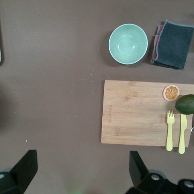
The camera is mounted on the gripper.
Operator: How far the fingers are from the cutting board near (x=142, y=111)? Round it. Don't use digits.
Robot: forty-three centimetres
